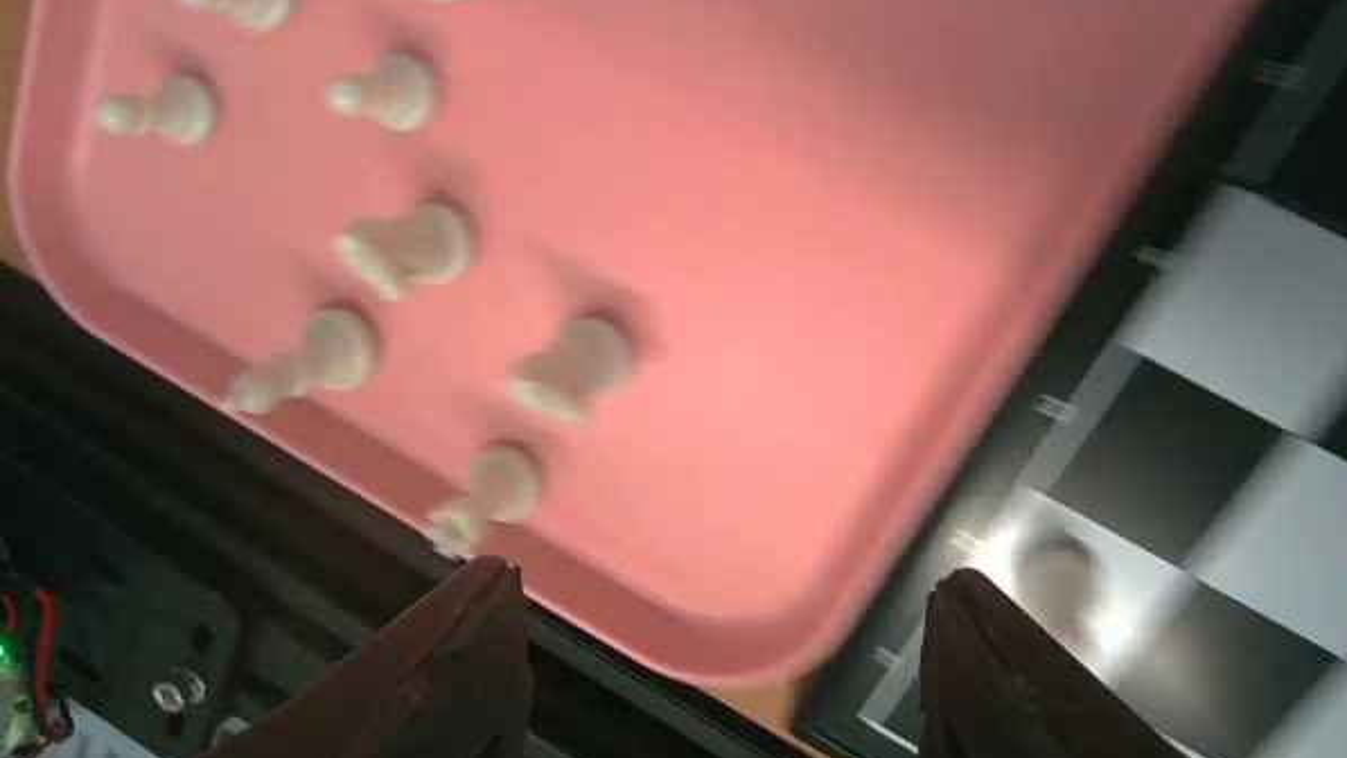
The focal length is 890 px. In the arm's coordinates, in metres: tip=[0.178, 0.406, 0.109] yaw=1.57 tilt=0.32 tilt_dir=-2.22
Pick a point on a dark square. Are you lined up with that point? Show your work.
Dark square: at (1169, 450)
Where the gripper would land: (850, 362)
Gap right in the picture ≈ 0.058 m
Gap up in the picture ≈ -0.008 m
Picture right, in the arm's axes = (cos(yaw), sin(yaw)) = (cos(1.57), sin(1.57)) = (0.001, 1.000)
Picture up, in the arm's axes = (-sin(yaw), cos(yaw)) = (-1.000, 0.001)
Move = gap right × picture right + gap up × picture up = 0.058 × (0.001, 1.000) + (-0.008) × (-1.000, 0.001) = (0.008, 0.058) m
Goal = tip + move = (0.178, 0.406) + (0.008, 0.058) = (0.186, 0.464) m
Length of the move = √(0.008² + 0.058²) = 0.059 m
Lined up (within 0.02 m)? 0.059 ≥ 0.02, so no
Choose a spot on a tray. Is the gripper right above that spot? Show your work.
Tray: at (829, 48)
Where the gripper would land: (850, 362)
Gap right in the picture ≈ -0.006 m
Gap up in the picture ≈ 0.060 m
Picture right, in the arm's axes = (cos(yaw), sin(yaw)) = (cos(1.57), sin(1.57)) = (0.001, 1.000)
Picture up, in the arm's axes = (-sin(yaw), cos(yaw)) = (-1.000, 0.001)
Move = gap right × picture right + gap up × picture up = -0.006 × (0.001, 1.000) + 0.060 × (-1.000, 0.001) = (-0.060, -0.006) m
Goal = tip + move = (0.178, 0.406) + (-0.060, -0.006) = (0.118, 0.400) m
Length of the move = √((-0.060)² + (-0.006)²) = 0.060 m
Lined up (within 0.02 m)? 0.060 ≥ 0.02, so no
